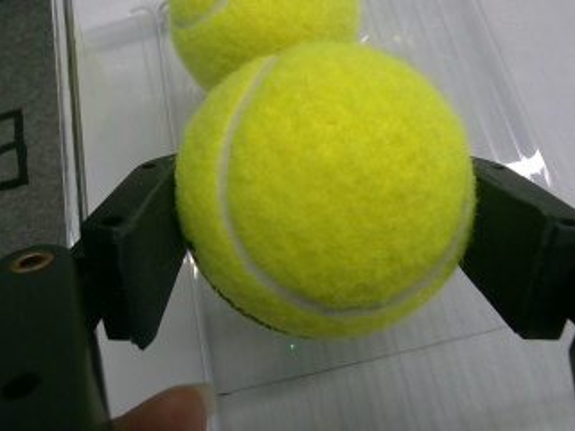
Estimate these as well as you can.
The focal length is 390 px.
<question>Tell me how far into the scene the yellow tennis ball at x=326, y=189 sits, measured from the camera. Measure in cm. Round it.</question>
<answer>Looks like 7 cm.</answer>
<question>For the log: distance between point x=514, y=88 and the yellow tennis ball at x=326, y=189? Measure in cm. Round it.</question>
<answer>I get 14 cm.</answer>
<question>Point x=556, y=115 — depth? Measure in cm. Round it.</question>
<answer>Roughly 17 cm from the viewpoint.</answer>
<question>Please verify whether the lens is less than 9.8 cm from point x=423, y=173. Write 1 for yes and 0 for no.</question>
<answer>1</answer>
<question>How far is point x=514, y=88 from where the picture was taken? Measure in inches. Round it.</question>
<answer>About 7 in from the camera.</answer>
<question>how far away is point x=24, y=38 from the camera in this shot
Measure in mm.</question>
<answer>About 1018 mm.</answer>
